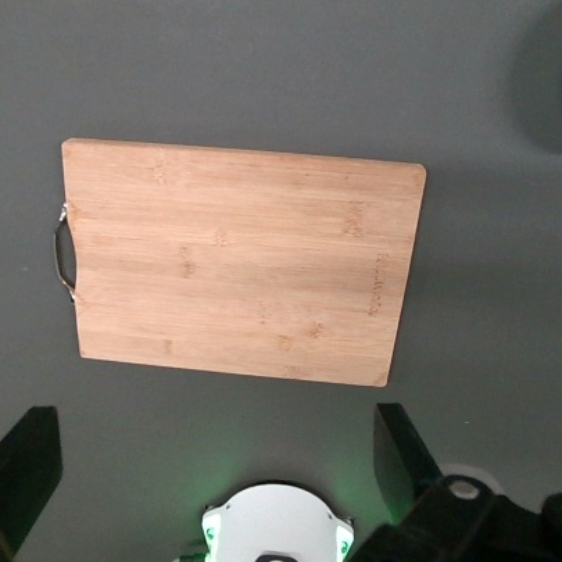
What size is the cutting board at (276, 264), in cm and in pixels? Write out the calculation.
Real size ≈ 32.5 cm
Edge pixels: (74, 246), (407, 276)
Apparent size = √((407 - 74)² + (276 - 246)²) = 334 px
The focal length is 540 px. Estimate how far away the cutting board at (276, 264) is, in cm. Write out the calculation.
Depth = focal length × real size / apparent size = 540 × 32.5 / 334 = 52.5 cm
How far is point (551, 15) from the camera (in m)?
0.430
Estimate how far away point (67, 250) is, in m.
0.542
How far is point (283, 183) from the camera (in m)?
0.488
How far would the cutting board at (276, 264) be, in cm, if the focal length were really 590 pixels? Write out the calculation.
Depth = focal length × real size / apparent size = 590 × 32.5 / 334 = 57.4 cm
